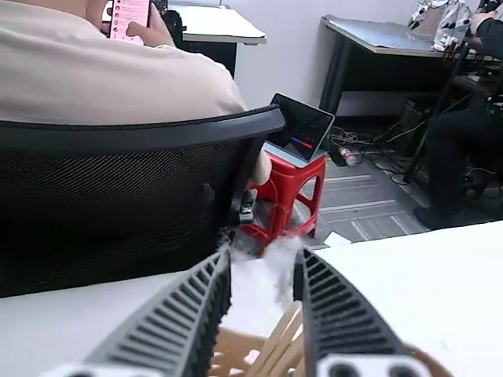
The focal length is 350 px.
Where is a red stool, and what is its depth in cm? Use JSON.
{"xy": [281, 188], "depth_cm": 132.4}
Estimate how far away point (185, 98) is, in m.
0.47
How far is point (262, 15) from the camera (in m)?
2.04
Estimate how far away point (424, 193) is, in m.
2.14
